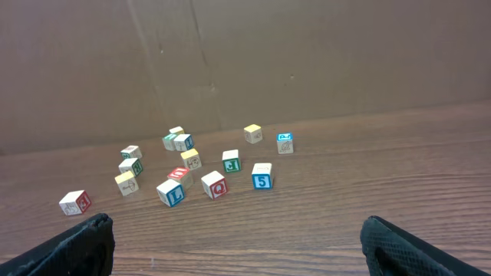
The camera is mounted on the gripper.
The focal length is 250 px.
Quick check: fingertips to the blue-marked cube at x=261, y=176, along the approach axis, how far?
About 26.1 centimetres along the axis.
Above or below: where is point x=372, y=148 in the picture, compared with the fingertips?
Point x=372, y=148 appears above the fingertips in the picture.
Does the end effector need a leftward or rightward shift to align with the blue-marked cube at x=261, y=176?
Looks like right.
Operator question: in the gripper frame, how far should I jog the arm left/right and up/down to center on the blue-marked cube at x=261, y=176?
Move the gripper 2.7 centimetres right and 15.0 centimetres down.
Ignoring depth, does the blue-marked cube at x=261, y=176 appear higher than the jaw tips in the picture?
Yes.
